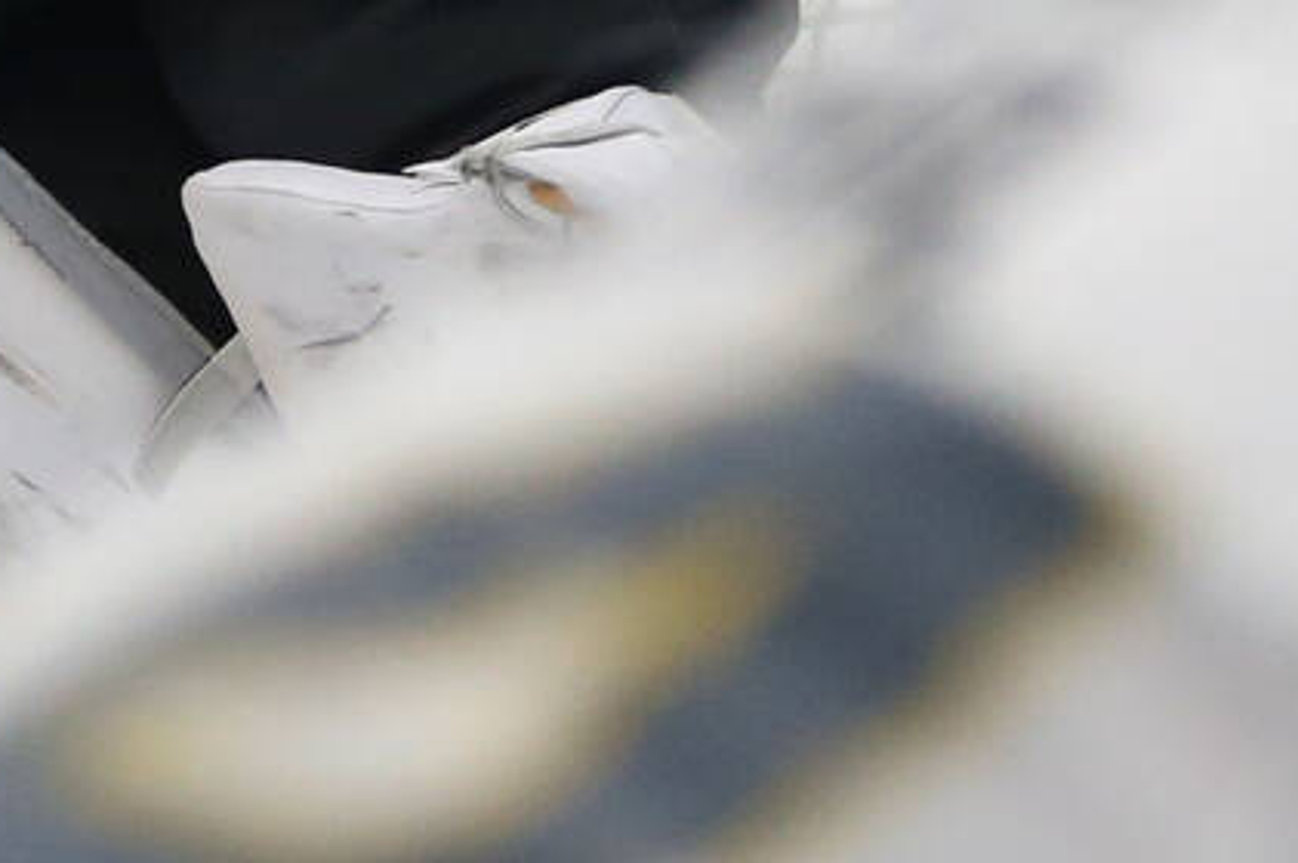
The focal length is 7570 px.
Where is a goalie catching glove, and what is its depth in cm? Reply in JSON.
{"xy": [420, 229], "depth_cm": 301.5}
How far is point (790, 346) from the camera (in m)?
1.687
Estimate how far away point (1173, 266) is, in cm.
167.2
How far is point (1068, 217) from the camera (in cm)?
168.0
